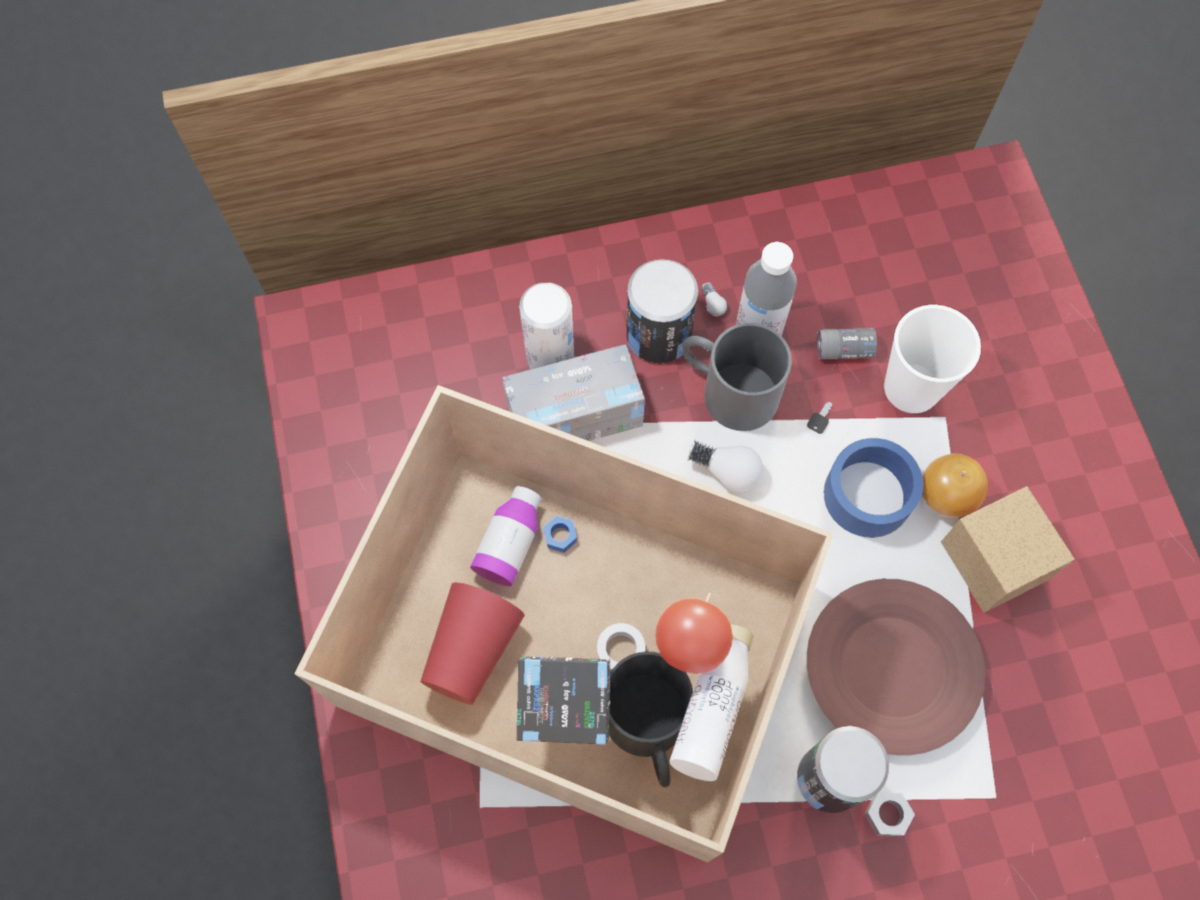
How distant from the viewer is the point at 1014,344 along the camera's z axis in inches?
53.61

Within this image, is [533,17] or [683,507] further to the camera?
[533,17]

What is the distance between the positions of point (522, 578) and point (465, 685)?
0.147 metres

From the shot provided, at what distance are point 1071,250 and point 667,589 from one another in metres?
1.445

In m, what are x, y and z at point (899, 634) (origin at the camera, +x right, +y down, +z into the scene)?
(0.308, 0.190, 1.237)

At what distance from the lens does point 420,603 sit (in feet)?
4.110

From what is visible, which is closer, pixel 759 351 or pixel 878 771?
pixel 878 771

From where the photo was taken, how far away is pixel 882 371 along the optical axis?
1.350m

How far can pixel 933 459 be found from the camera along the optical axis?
1311 mm

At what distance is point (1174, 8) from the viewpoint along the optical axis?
252.2cm

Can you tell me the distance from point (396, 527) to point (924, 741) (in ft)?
1.841

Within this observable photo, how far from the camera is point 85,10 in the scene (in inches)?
99.87

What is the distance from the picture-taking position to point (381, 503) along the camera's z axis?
111.7cm

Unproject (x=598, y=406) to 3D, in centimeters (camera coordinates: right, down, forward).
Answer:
(-0.2, -4.5, 125.5)

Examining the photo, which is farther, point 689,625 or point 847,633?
point 847,633

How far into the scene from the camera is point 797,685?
48.12 inches

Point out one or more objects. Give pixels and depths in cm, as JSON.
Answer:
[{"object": "box", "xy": [563, 700], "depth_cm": 108.4}, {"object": "can", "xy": [660, 310], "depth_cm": 125.6}]

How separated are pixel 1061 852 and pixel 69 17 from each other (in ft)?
8.031
